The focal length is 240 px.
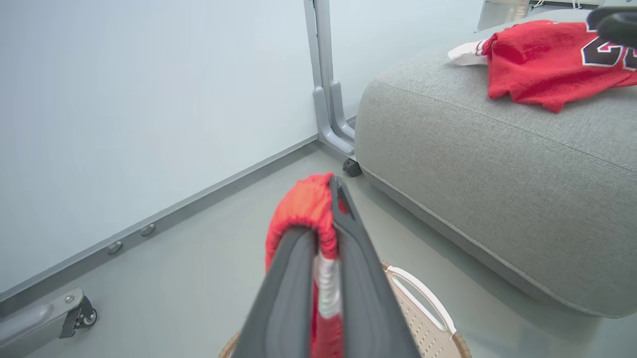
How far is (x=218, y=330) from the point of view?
1.487 ft

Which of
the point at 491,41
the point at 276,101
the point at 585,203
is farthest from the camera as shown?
the point at 276,101

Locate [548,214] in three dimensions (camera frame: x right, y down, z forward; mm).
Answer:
(299, 55, 307)

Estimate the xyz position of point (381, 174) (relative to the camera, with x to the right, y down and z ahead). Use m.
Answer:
(0.142, 0.006, 0.553)

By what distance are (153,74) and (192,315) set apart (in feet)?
1.60

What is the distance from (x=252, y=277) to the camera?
0.53 meters

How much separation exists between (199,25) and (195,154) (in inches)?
11.22

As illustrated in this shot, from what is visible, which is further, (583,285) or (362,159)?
(362,159)

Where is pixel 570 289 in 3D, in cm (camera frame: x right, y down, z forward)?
(35.0, 16.4, 31.9)

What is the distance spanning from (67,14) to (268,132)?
45.1cm

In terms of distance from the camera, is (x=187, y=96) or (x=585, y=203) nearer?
(x=585, y=203)

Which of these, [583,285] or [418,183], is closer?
[583,285]

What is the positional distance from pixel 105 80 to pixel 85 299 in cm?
43.6

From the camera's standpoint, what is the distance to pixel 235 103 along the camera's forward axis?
601mm

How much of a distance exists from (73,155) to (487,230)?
0.76 meters

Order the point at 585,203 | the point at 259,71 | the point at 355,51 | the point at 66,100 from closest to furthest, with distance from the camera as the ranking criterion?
1. the point at 585,203
2. the point at 66,100
3. the point at 259,71
4. the point at 355,51

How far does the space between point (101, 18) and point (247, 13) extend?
267 millimetres

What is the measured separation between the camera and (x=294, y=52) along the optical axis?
639 mm

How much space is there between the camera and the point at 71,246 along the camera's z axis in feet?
1.66

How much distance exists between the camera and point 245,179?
787 millimetres

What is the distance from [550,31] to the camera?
314 mm

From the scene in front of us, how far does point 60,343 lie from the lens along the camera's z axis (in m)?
0.45

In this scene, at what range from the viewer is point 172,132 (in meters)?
0.54
